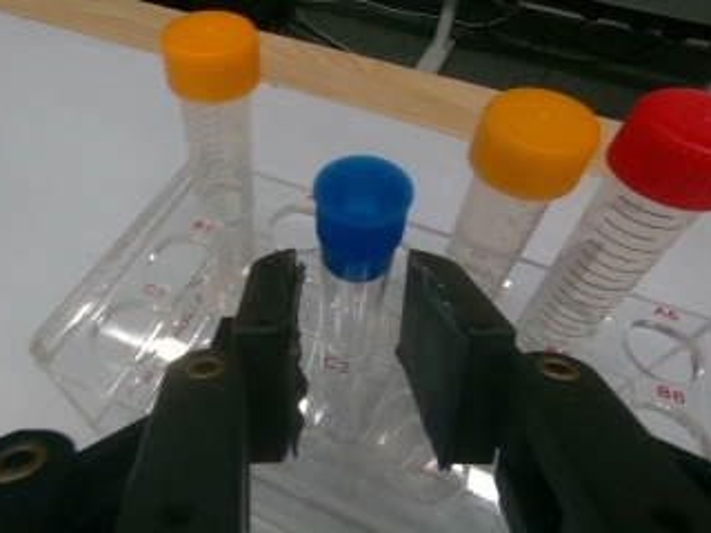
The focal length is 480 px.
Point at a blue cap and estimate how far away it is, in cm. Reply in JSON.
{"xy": [361, 183], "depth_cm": 6.7}
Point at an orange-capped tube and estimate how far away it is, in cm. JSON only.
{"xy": [534, 141], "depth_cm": 8.4}
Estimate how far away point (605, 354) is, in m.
0.116
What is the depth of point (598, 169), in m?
0.298
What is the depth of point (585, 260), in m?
0.102
